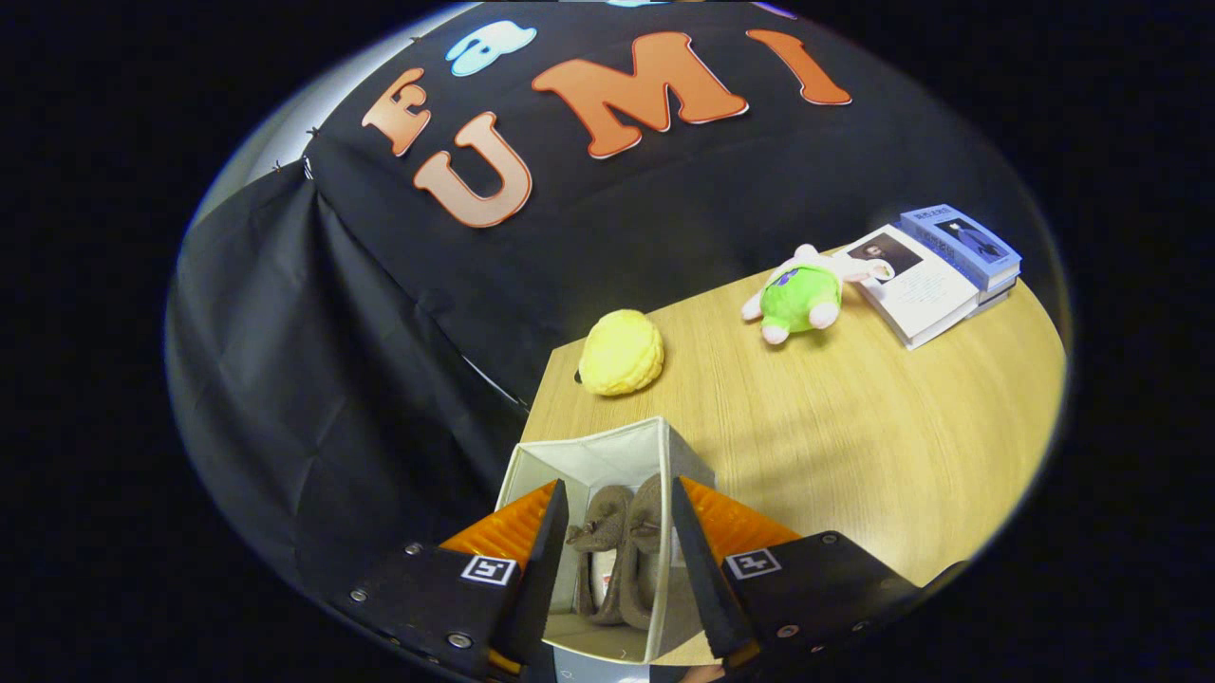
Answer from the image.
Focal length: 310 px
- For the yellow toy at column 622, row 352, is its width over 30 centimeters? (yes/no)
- No.
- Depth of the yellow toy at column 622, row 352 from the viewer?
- Approximately 49.0 centimeters.
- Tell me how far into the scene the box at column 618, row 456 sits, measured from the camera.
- Approximately 30.2 centimeters.
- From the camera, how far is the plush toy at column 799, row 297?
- Approximately 36.9 centimeters.
